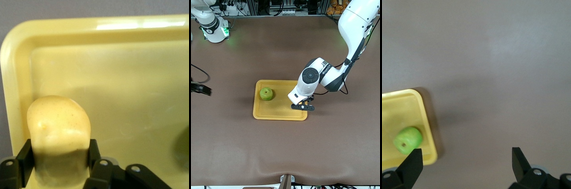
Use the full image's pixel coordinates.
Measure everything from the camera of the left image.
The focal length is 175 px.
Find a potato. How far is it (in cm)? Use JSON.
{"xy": [58, 133], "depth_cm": 13.4}
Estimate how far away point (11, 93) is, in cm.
18.5
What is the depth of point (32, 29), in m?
0.168
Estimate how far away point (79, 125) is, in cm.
14.0
